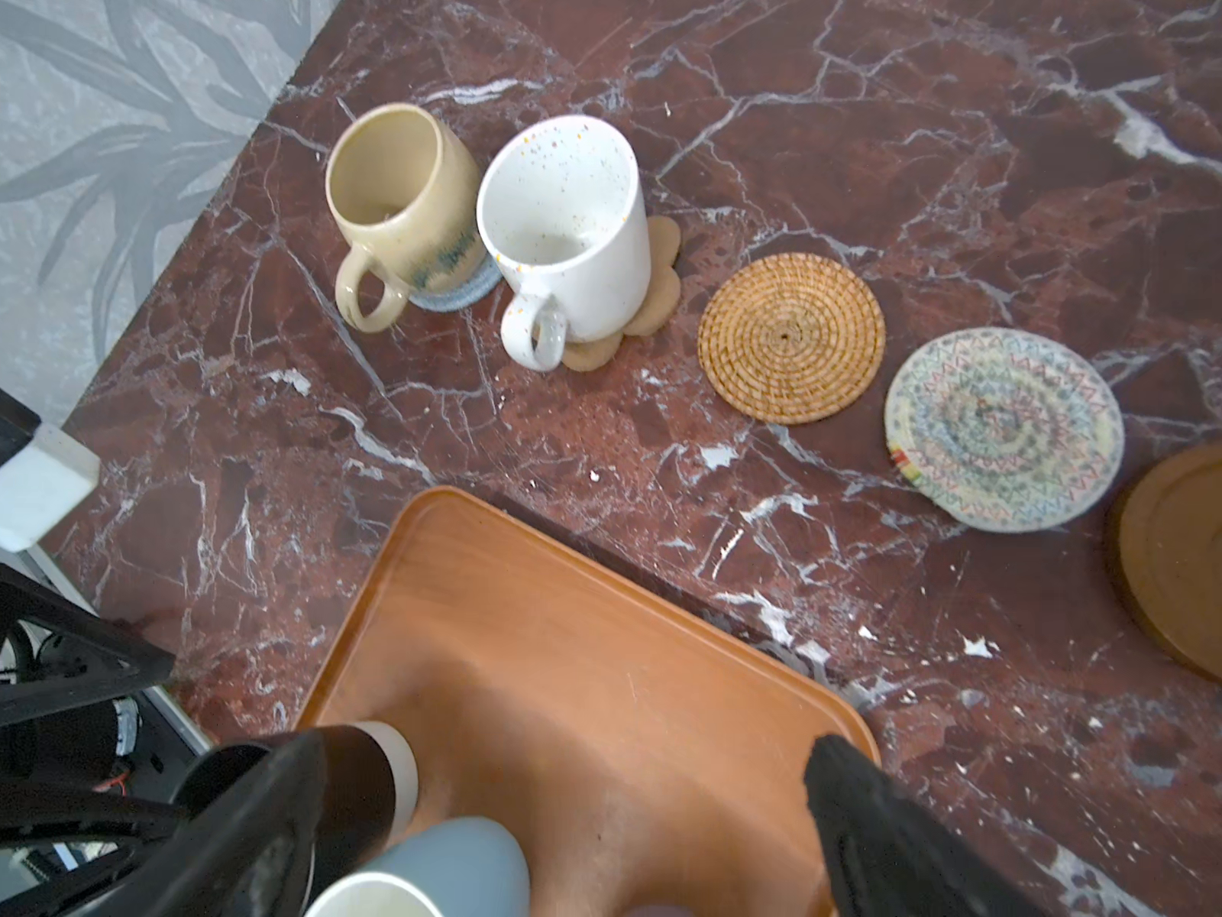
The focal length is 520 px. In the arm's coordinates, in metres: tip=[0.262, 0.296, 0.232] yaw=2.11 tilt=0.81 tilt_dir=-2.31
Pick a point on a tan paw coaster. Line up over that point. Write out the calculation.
Tan paw coaster: at (589, 354)
Going straight down, the gripper lands at: (665, 671)
Error right in the picture ≈ -0.036 m
Error up in the picture ≈ 0.188 m
Picture right, in the arm's axes = (cos(yaw), sin(yaw)) = (cos(2.11), sin(2.11)) = (-0.513, 0.858)
Picture up, in the arm's axes = (-sin(yaw), cos(yaw)) = (-0.858, -0.513)
Move = error right * picture right + error up * picture up = -0.036 * (-0.513, 0.858) + 0.188 * (-0.858, -0.513) = (-0.143, -0.127) m
Target = tip + move = (0.262, 0.296) + (-0.143, -0.127) = (0.119, 0.169) m
Distance to move = sqrt((-0.143)^2 + (-0.127)^2) = 0.191 m
Lined up before moving (within 0.02 m)? 0.191 >= 0.02, so no
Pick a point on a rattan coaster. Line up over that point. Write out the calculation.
Rattan coaster: at (793, 332)
Going straight down, the gripper lands at: (665, 671)
Error right in the picture ≈ 0.092 m
Error up in the picture ≈ 0.185 m
Picture right, in the arm's axes = (cos(yaw), sin(yaw)) = (cos(2.11), sin(2.11)) = (-0.513, 0.858)
Picture up, in the arm's axes = (-sin(yaw), cos(yaw)) = (-0.858, -0.513)
Move = error right * picture right + error up * picture up = 0.092 * (-0.513, 0.858) + 0.185 * (-0.858, -0.513) = (-0.206, -0.016) m
Target = tip + move = (0.262, 0.296) + (-0.206, -0.016) = (0.056, 0.280) m
Distance to move = sqrt((-0.206)^2 + (-0.016)^2) = 0.207 m
Lined up before moving (within 0.02 m)? 0.207 >= 0.02, so no
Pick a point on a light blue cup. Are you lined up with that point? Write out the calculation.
Light blue cup: at (457, 870)
Going straight down, the gripper lands at: (665, 671)
Error right in the picture ≈ -0.089 m
Error up in the picture ≈ -0.074 m
Picture right, in the arm's axes = (cos(yaw), sin(yaw)) = (cos(2.11), sin(2.11)) = (-0.513, 0.858)
Picture up, in the arm's axes = (-sin(yaw), cos(yaw)) = (-0.858, -0.513)
Move = error right * picture right + error up * picture up = -0.089 * (-0.513, 0.858) + (-0.074) * (-0.858, -0.513) = (0.109, -0.038) m
Target = tip + move = (0.262, 0.296) + (0.109, -0.038) = (0.371, 0.258) m
Distance to move = sqrt(0.109^2 + (-0.038)^2) = 0.115 m
Lined up (within 0.02 m)? 0.115 >= 0.02, so no
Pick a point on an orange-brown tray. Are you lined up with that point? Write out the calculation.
Orange-brown tray: at (594, 720)
Going straight down, the gripper lands at: (665, 671)
Error right in the picture ≈ -0.041 m
Error up in the picture ≈ -0.026 m
Picture right, in the arm's axes = (cos(yaw), sin(yaw)) = (cos(2.11), sin(2.11)) = (-0.513, 0.858)
Picture up, in the arm's axes = (-sin(yaw), cos(yaw)) = (-0.858, -0.513)
Move = error right * picture right + error up * picture up = -0.041 * (-0.513, 0.858) + (-0.026) * (-0.858, -0.513) = (0.043, -0.022) m
Target = tip + move = (0.262, 0.296) + (0.043, -0.022) = (0.305, 0.274) m
Distance to move = sqrt(0.043^2 + (-0.022)^2) = 0.048 m
Lined up (within 0.02 m)? 0.048 >= 0.02, so no
